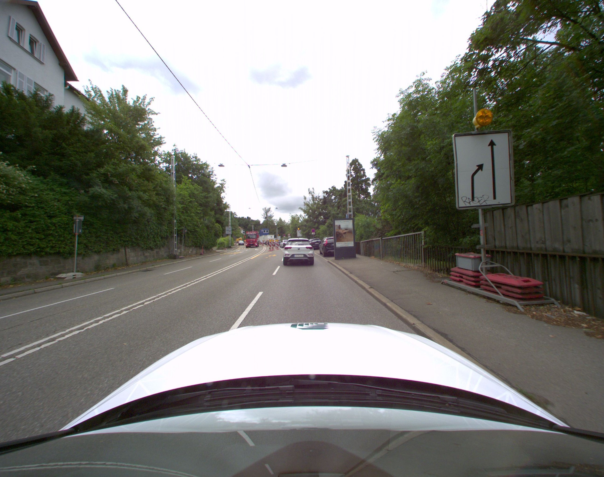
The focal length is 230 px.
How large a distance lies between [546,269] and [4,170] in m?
16.0

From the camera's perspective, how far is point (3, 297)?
24.4ft

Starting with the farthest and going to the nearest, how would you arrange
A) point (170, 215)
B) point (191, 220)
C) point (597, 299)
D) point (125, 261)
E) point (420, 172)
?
point (191, 220) > point (170, 215) > point (125, 261) > point (420, 172) > point (597, 299)

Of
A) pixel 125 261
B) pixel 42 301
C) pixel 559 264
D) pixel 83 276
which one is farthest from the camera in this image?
pixel 125 261

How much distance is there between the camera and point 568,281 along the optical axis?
3.88 m

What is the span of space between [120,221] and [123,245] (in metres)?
1.70

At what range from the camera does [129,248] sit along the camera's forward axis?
15.3 m

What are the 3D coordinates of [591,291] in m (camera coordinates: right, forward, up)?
(4.48, 3.55, -0.85)

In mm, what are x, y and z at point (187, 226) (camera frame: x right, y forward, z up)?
(-12402, 23640, 1050)

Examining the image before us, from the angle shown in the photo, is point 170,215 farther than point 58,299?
Yes

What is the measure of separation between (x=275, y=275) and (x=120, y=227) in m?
11.4

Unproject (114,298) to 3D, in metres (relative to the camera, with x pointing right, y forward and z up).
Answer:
(-5.58, 6.58, -1.75)

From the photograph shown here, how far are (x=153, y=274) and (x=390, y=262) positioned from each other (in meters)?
12.1

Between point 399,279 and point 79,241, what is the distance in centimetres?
1502

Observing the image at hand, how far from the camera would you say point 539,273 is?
14.3 feet

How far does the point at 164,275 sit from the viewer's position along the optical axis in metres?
10.9

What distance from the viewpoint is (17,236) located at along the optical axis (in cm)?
886

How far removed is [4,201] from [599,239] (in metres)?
16.7

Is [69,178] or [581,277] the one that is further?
[69,178]

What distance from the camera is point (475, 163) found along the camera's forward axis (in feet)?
16.1

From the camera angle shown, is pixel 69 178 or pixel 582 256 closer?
pixel 582 256

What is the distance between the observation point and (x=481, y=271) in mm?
6486

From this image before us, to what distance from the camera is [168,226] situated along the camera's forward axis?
770 inches
